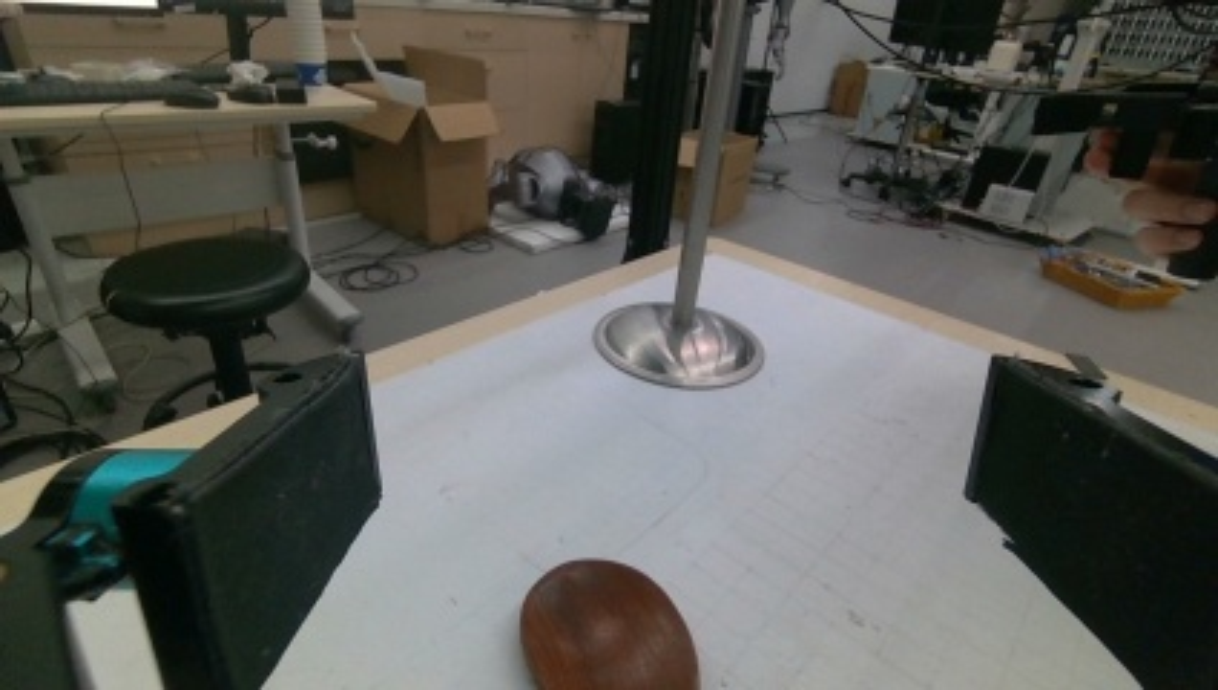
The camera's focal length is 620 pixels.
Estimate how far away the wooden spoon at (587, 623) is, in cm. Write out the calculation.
True span ≈ 7.3 cm
Endpoints: (521, 623), (685, 623)
Span in the image = 685 - 521 = 164 px
Distance from the camera = focal length * true span / span in the image = 620 * 7.3 / 164 = 27.6 cm
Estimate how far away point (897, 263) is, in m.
2.634
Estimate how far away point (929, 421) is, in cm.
47.4
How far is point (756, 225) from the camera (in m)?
2.939
